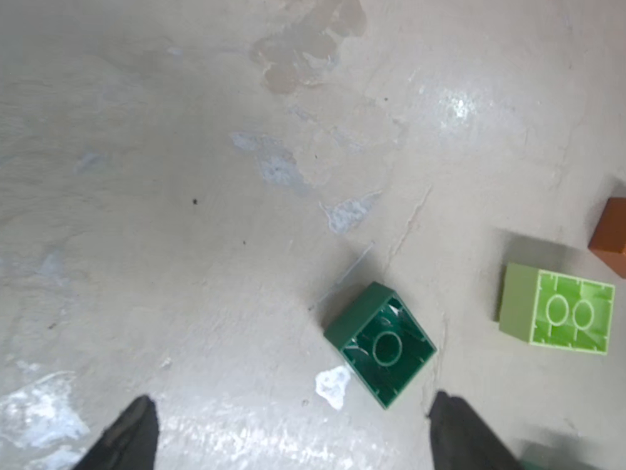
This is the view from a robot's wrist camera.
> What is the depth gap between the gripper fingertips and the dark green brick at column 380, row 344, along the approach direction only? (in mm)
Approximately 62 mm.
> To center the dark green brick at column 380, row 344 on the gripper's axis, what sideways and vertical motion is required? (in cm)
3.1 cm right, 4.5 cm down.
